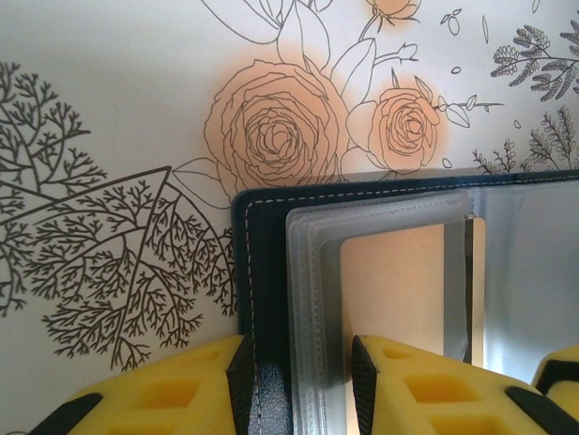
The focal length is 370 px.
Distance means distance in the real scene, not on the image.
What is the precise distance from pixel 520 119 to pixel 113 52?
0.441ft

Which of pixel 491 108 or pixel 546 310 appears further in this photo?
pixel 546 310

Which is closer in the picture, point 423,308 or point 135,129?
point 135,129

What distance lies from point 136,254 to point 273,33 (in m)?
0.063

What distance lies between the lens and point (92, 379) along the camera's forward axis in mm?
83

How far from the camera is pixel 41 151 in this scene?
7.4cm

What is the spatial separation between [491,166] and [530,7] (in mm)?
58

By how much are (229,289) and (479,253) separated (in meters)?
0.087

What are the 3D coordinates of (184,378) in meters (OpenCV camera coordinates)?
(-0.020, 0.031, 0.070)

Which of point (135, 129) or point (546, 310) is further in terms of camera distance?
point (546, 310)

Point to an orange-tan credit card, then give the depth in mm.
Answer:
(395, 284), 103 mm

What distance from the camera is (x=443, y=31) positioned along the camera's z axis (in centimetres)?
11.3

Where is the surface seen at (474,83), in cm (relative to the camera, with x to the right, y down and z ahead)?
(6.2, -4.5, 12.1)

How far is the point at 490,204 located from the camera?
0.419ft

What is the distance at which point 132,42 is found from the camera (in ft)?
0.258

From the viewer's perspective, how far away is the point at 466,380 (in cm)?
6.5

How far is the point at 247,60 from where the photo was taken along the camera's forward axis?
3.51 inches

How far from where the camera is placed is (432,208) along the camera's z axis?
0.110 metres
